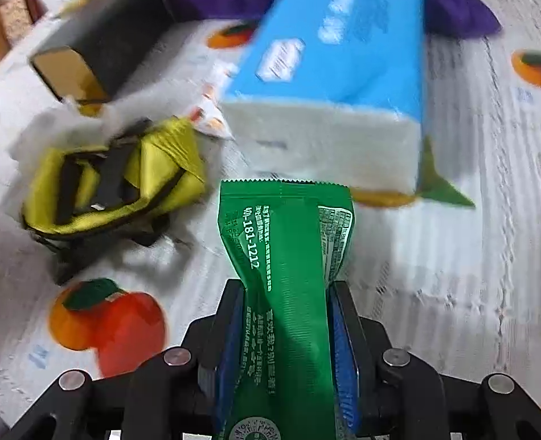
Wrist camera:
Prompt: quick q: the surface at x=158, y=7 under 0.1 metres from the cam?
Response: No

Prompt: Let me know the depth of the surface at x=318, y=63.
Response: The camera is 0.137 metres from the surface at x=318, y=63.

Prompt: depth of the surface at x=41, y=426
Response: Roughly 0.052 metres.

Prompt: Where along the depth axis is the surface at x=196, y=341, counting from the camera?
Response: Depth: 0.086 metres.

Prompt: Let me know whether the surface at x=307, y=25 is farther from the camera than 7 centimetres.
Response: Yes

